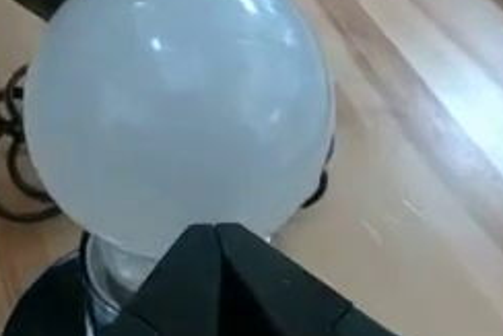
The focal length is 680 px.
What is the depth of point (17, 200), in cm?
27.2
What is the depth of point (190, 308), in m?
0.08
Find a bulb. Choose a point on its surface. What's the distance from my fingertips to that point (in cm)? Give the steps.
Where the fingertips would meet: at (237, 261), depth ≈ 10.9 cm
Bulb: at (178, 83), depth ≈ 11.9 cm
Ahead = object depth - fingertip depth = 11.9 - 10.9 = 1.0 cm
Right of the fingertips ≈ -0.9 cm
Down from the fingertips ≈ -2.9 cm
Distance = √(ahead² + right² + down²) = √(1.0² + (-0.9)² + (-2.9)²) = 3.2 cm
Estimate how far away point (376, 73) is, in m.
0.35
